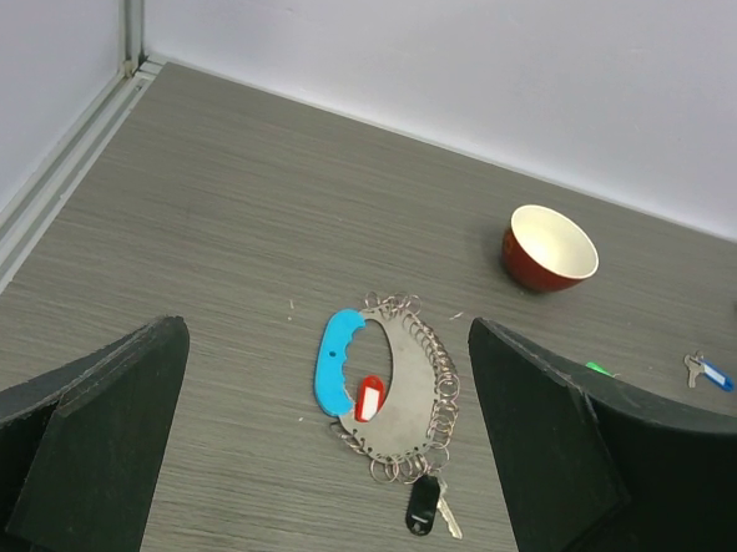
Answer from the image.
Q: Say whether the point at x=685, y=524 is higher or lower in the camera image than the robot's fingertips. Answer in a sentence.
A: In the camera image, the point at x=685, y=524 appears lower than the robot's fingertips.
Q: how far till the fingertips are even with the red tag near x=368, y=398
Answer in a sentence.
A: To be level with the red tag near x=368, y=398, the gripper must still advance 10.7 centimetres.
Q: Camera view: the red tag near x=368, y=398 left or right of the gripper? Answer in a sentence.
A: The lateral correction needed for the red tag near x=368, y=398 is to the right.
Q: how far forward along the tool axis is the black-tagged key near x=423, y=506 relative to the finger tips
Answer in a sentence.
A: Along the gripper's pointing direction, the black-tagged key near x=423, y=506 lies ahead of the fingertips by 1.9 centimetres.
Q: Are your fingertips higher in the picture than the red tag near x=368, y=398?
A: Yes.
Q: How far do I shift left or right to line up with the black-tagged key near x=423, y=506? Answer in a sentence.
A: Centering the tool tip on the black-tagged key near x=423, y=506 calls for a sideways translation of 7.1 centimetres to the right.
